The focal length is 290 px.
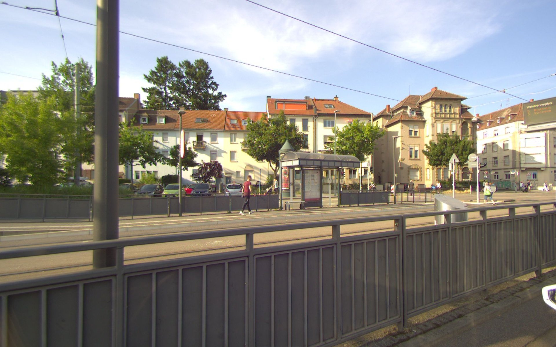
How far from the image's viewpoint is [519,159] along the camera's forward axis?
200 feet

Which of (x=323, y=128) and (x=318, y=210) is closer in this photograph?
(x=318, y=210)

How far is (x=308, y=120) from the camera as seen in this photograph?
163 ft

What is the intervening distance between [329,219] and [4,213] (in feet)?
38.4

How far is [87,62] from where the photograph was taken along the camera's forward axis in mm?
1377

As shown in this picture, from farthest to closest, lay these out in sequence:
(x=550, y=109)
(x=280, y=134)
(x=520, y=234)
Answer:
1. (x=280, y=134)
2. (x=550, y=109)
3. (x=520, y=234)

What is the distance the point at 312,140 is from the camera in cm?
4959

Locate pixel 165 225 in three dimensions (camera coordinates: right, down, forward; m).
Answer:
(-3.95, 1.67, 9.79)

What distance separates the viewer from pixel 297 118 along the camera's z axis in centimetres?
4940

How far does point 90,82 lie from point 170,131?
49377 mm

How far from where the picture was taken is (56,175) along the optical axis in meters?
21.0

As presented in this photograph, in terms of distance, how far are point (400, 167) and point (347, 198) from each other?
37669 millimetres

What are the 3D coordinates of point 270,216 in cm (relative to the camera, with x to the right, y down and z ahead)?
(-43, 163, 1192)

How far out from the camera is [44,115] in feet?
63.8

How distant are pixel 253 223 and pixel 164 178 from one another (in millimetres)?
34124

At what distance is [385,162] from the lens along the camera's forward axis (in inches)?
2213

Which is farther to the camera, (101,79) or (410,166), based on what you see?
(410,166)

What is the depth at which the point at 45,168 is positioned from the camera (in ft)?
62.0

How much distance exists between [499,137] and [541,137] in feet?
24.0

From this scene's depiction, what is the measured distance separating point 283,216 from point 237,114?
41937 mm

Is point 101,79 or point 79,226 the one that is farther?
point 79,226

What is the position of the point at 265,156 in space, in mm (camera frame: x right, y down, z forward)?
(-2001, -2555, 39140)

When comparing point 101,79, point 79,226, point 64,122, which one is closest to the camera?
point 101,79
